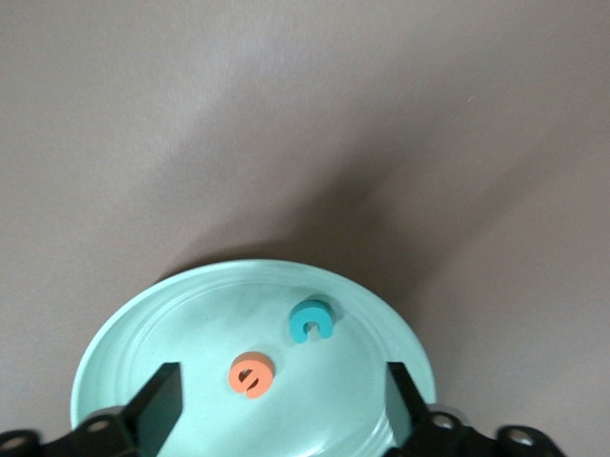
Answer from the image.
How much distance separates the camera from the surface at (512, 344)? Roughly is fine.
The camera is 23 cm from the surface at (512, 344).
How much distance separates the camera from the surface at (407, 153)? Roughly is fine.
The camera is 19 cm from the surface at (407, 153).
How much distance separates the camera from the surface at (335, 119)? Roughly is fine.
The camera is 19 cm from the surface at (335, 119).
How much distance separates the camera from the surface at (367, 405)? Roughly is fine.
The camera is 23 cm from the surface at (367, 405).
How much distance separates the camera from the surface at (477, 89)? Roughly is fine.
The camera is 19 cm from the surface at (477, 89).
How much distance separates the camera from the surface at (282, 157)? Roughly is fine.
The camera is 19 cm from the surface at (282, 157).
